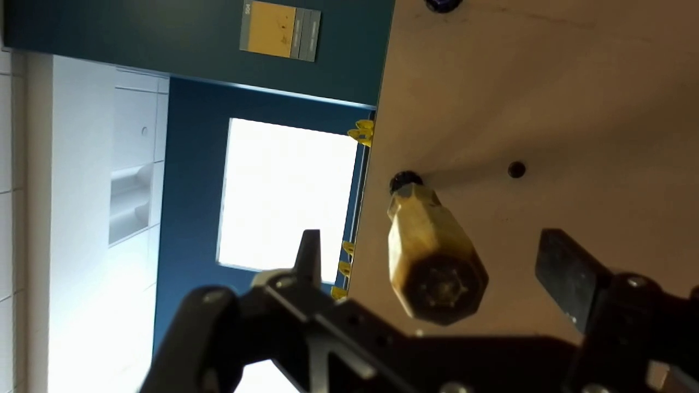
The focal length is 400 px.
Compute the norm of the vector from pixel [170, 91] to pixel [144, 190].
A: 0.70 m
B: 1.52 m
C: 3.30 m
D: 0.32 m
A: 0.70 m
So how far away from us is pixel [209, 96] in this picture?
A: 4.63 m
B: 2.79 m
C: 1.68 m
B: 2.79 m
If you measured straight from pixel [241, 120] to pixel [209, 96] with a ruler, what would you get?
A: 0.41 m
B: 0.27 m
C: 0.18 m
B: 0.27 m
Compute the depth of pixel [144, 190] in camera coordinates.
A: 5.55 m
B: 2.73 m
B: 2.73 m
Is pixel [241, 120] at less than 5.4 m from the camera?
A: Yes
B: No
A: Yes
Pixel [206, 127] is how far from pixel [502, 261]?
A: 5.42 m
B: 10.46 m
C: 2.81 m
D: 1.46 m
C: 2.81 m
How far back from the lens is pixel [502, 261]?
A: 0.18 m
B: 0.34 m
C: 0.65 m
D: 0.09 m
B: 0.34 m
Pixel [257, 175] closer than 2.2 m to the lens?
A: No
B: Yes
A: No
